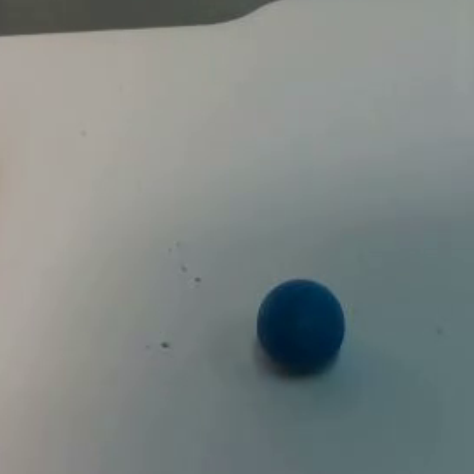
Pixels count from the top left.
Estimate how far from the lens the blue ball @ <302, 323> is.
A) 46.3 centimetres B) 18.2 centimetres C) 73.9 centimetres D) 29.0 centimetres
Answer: A
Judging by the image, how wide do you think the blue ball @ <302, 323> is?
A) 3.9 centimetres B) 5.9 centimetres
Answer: A
